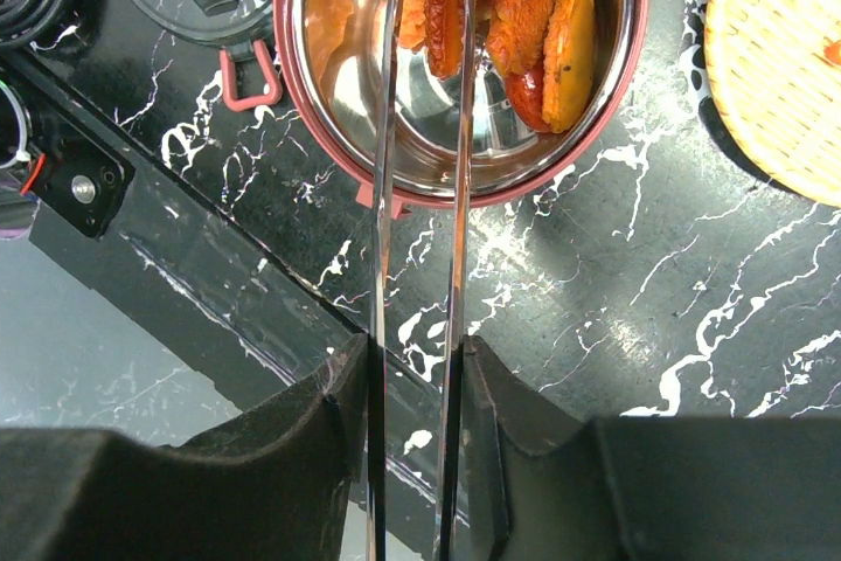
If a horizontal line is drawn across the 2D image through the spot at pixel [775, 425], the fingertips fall above it.
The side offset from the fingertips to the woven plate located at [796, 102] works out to 17.9 centimetres right.
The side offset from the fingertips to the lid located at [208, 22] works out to 13.1 centimetres left.
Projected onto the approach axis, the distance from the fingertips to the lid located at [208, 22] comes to 23.9 centimetres.
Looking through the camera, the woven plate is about 23.9 centimetres away.
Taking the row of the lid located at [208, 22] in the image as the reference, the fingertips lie below it.
